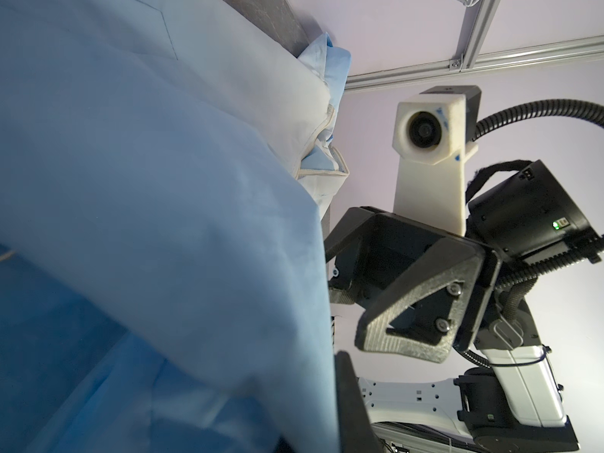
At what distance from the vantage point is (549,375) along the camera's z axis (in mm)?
267

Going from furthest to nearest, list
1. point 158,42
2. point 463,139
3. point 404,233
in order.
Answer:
point 158,42 > point 404,233 > point 463,139

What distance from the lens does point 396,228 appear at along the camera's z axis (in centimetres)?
16.4

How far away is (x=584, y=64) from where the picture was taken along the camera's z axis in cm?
59.9

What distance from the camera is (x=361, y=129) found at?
81.1 centimetres

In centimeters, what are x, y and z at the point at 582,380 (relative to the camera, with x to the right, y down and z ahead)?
(73.9, 37.9, 62.7)

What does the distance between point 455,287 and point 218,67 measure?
0.847ft

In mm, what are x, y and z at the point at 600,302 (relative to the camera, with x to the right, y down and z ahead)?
(770, 182, 609)

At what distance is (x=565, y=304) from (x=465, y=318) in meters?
0.79

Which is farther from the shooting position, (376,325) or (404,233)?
(404,233)

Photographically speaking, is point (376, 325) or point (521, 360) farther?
point (521, 360)

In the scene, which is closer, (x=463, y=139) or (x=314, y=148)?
(x=463, y=139)

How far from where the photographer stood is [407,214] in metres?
0.17

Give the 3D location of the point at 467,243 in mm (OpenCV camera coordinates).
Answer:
(91, 9, 134)

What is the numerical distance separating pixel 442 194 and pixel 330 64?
0.51 metres

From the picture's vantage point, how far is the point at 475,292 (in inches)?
5.72

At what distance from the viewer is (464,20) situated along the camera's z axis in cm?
56.3

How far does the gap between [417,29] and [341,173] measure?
443 mm

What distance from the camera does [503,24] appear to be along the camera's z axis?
555mm

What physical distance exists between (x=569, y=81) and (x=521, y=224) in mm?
774

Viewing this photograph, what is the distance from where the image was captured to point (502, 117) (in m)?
0.16

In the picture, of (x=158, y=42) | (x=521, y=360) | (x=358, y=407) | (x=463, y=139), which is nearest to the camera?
(x=358, y=407)

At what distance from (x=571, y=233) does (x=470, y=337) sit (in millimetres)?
107
